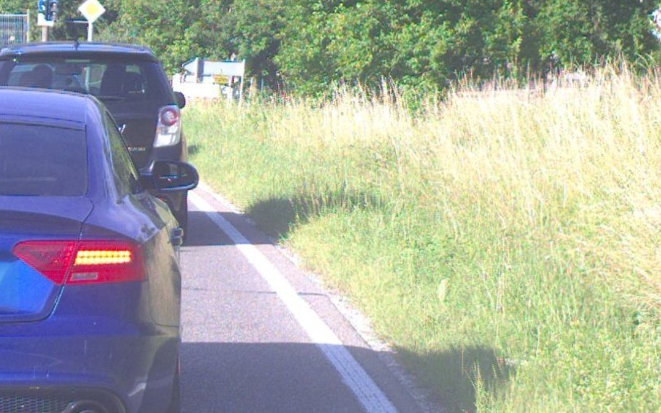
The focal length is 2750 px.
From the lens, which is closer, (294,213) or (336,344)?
(336,344)

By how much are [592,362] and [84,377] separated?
3233 millimetres

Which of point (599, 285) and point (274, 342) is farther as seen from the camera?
point (599, 285)

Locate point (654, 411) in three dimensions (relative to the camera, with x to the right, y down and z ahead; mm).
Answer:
(1195, 750, 10243)

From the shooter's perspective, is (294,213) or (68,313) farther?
(294,213)

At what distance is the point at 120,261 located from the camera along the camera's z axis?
8996 mm

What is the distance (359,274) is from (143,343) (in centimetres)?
942

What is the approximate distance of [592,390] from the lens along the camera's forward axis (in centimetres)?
1124

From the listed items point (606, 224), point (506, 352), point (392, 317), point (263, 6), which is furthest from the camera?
point (263, 6)

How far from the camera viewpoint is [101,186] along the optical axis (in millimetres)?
9073

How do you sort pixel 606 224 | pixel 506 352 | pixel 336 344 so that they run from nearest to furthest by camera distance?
pixel 506 352, pixel 336 344, pixel 606 224

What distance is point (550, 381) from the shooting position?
11.5 m

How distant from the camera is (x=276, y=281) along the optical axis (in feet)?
60.7

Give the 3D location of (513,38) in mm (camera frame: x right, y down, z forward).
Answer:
(3136, -2867, 47360)

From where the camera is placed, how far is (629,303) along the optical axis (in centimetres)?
1592

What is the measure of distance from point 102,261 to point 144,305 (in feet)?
0.65

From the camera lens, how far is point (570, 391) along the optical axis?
37.7 ft

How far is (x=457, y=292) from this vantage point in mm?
15862

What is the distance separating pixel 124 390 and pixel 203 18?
71027mm

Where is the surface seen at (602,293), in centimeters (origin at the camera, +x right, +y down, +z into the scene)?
(157, 50, 1603)

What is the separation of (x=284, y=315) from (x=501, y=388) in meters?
5.24

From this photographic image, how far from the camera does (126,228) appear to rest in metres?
9.01

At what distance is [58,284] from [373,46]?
38.5 metres
